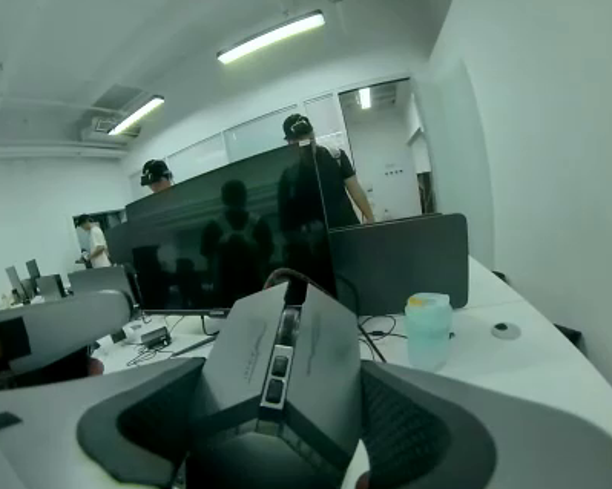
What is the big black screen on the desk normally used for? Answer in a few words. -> Displaying a computer's output
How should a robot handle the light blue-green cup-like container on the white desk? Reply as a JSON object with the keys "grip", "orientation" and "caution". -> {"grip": "gently around the sides", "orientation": "keep upright", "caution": "it may hold something that could spill, so move it slowly and keep it clear of the cables"}
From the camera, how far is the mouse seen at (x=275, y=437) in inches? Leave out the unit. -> 2.8
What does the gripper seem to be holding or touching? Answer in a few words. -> A grey and black computer mouse
